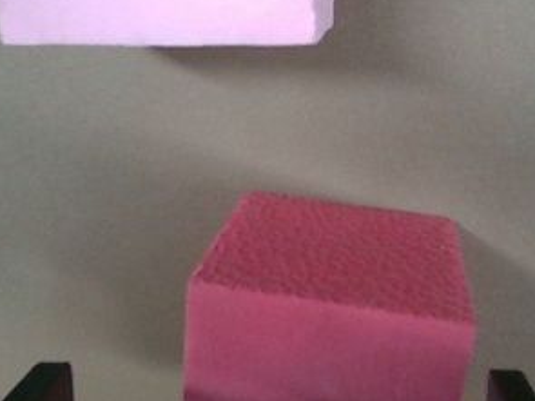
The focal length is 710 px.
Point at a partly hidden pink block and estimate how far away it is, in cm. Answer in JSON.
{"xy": [332, 327], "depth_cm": 14.3}
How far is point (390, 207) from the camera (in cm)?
19.9
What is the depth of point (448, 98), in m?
0.190
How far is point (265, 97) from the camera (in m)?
0.195
